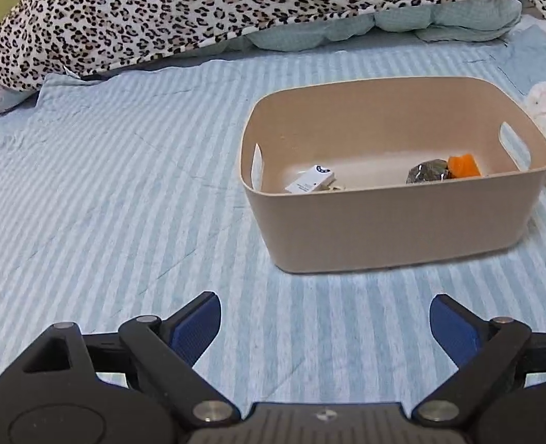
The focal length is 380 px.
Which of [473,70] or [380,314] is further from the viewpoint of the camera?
[473,70]

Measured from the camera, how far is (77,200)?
51.5cm

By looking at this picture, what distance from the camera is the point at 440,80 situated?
410 mm

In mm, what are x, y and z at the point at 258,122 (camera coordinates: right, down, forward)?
(-18, -111, 424)

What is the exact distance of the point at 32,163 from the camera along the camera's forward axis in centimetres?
61.5

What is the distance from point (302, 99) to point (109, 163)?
0.328 meters

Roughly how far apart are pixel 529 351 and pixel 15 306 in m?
0.502

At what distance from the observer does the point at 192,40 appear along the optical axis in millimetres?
785

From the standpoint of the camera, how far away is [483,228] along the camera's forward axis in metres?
0.318

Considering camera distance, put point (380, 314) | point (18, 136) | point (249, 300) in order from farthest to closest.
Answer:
point (18, 136), point (249, 300), point (380, 314)

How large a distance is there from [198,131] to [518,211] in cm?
48.0

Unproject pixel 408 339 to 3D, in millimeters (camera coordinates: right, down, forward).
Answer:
(115, 104, 309)

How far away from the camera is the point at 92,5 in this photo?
2.428 ft

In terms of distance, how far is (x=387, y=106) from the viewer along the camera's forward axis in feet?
1.452

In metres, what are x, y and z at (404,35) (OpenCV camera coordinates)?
(0.314, -0.462, 0.829)

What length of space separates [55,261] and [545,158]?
56.4 cm

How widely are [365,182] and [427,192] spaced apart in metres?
0.185

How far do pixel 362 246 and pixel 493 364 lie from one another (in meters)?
0.269

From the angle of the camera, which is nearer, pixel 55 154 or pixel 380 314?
pixel 380 314

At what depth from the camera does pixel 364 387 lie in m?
0.289

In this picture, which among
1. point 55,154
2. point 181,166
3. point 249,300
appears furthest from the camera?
point 55,154

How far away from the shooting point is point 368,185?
46.1 centimetres

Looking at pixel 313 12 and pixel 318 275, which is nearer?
pixel 318 275
